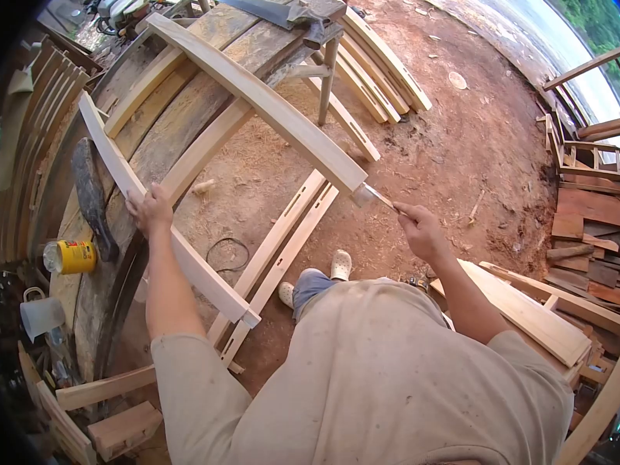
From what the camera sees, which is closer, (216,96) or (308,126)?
(308,126)

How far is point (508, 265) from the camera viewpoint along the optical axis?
133.1cm

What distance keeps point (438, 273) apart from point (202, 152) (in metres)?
0.558

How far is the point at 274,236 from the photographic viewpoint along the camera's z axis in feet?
4.153

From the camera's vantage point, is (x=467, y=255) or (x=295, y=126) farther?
(x=467, y=255)

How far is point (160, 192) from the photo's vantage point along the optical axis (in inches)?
17.78

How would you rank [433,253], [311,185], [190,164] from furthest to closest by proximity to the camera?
[311,185] → [190,164] → [433,253]

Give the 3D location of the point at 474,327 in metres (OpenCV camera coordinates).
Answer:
(0.321, 0.189, 0.359)

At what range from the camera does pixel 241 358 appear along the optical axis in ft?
4.179

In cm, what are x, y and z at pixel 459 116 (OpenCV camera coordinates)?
(105.2, -85.2, 131.5)

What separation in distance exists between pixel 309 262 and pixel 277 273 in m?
0.193

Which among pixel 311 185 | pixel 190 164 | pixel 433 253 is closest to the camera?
pixel 433 253

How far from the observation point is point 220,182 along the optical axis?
1320mm

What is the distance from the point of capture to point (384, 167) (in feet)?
4.406

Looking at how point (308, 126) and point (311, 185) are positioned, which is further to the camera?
point (311, 185)

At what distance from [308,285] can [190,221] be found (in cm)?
96.8

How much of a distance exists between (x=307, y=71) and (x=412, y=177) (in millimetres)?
957

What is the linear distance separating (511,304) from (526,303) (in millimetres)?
139

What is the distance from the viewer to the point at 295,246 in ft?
4.235

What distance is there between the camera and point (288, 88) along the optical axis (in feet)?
4.355

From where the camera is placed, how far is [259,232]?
1336 mm

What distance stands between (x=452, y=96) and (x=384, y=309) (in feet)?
5.688

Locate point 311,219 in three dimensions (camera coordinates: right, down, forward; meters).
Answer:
(0.007, -0.067, 1.282)
